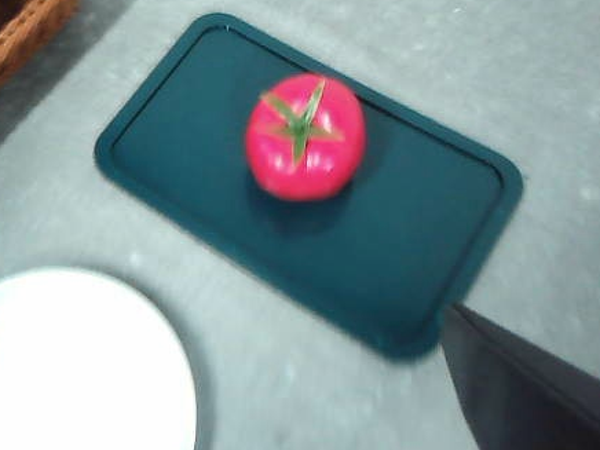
1. Pretend the robot grabs the tomato at (304, 136) and brings it to the dark tray at (409, 247). Does the gripper carry it left or right in the frame?
Right.
2. Should the dark tray at (409, 247) go down or up in the frame in order to reach the tomato at (304, 136)?
Up.
